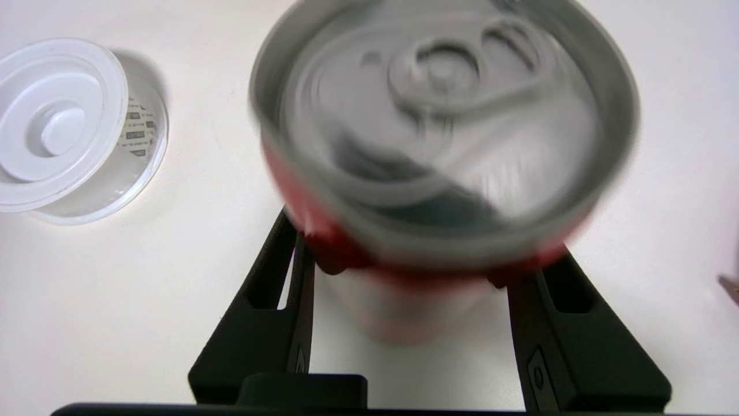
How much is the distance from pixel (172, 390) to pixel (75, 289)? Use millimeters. It comes to 87 millimeters.
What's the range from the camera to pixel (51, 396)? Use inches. Maybe 7.7 inches.
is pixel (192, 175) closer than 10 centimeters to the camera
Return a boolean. False
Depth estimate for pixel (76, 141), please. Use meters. About 0.223 meters.
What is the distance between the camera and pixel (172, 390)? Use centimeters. 19.1 centimeters from the camera.
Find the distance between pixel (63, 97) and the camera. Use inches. It's 8.8 inches away.
